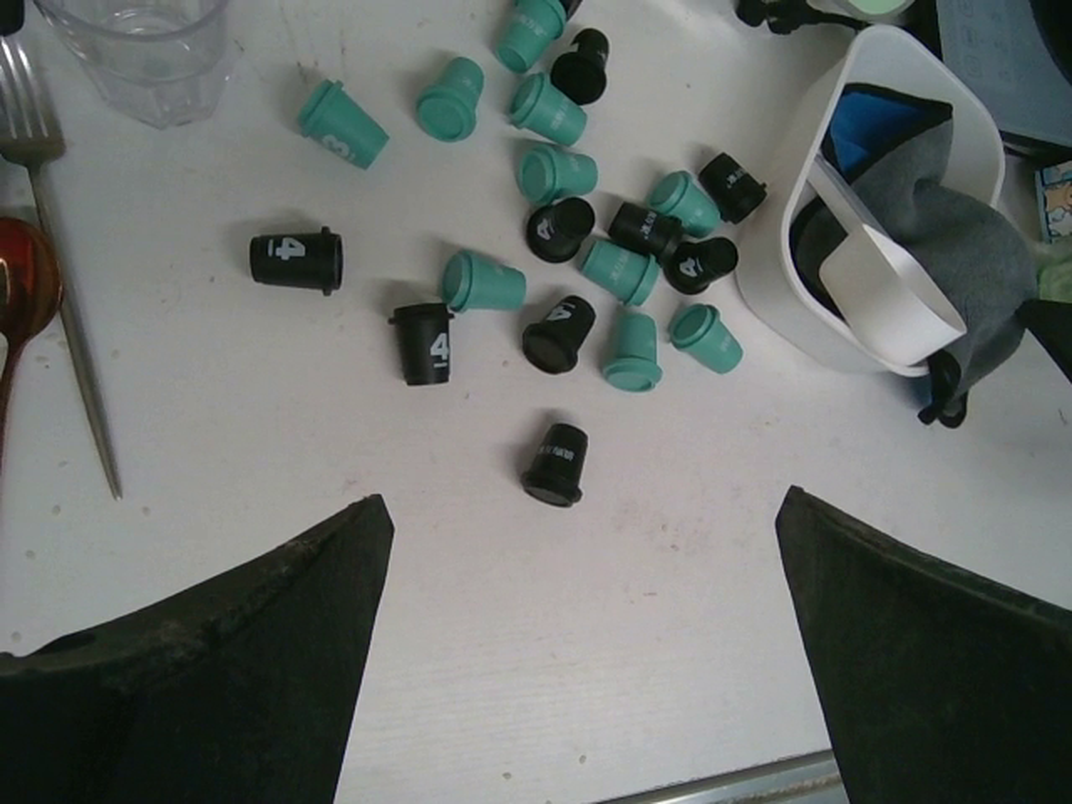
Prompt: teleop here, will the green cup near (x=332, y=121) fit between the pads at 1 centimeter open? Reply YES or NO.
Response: NO

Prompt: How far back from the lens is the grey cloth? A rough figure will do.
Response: 44 centimeters

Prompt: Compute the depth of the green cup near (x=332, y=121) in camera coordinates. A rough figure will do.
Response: 35 centimeters

